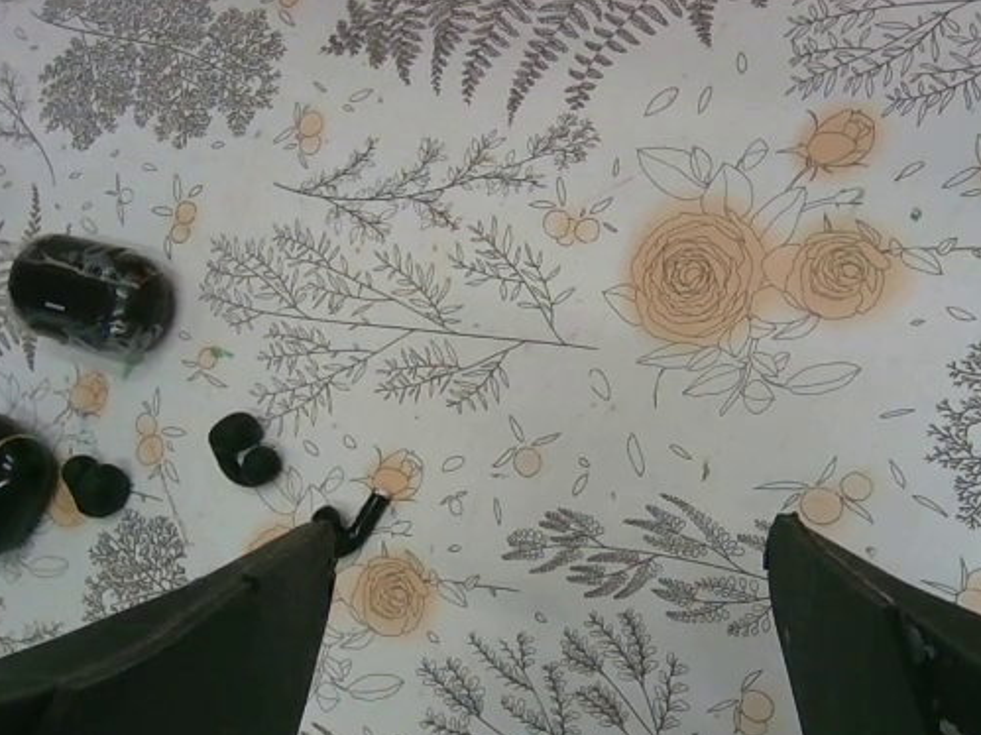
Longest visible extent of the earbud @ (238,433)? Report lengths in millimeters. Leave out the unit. 27
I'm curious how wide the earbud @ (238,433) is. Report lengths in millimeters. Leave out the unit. 16
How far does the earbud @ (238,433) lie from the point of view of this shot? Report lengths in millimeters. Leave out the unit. 269
